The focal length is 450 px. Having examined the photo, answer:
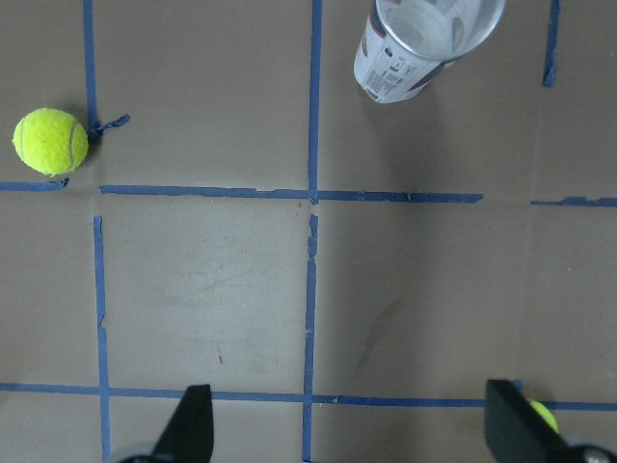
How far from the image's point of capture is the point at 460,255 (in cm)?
49.6

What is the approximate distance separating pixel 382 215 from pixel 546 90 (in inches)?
8.47

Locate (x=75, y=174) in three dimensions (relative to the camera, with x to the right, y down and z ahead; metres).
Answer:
(-0.261, -0.062, 0.490)

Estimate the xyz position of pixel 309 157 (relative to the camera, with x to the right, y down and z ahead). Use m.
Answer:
(-0.003, -0.079, 0.483)

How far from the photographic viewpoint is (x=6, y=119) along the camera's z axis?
48.2 centimetres

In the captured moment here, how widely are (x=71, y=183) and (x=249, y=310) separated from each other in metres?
0.241

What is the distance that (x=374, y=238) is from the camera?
0.495 m

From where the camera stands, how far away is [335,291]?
505 mm

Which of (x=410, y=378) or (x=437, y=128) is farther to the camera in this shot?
(x=410, y=378)

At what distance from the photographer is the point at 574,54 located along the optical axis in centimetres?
46.2

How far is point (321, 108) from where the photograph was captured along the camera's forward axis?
1.559 feet

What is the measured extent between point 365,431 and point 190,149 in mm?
383

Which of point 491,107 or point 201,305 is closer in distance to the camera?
point 491,107

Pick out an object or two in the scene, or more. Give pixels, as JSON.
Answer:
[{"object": "bucket", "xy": [425, 44]}]

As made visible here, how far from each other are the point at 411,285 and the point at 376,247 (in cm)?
5.9

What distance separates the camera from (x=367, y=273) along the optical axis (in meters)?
0.501

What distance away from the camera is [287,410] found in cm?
52.7
